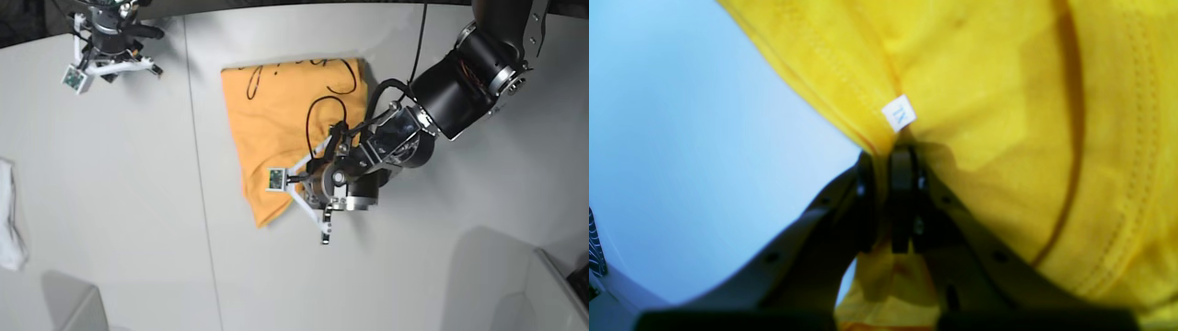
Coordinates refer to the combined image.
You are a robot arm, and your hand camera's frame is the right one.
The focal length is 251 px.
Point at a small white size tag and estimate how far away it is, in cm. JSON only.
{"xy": [899, 113], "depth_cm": 11.1}
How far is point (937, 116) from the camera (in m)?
0.109
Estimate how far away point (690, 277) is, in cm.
25.3
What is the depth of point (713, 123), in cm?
14.8
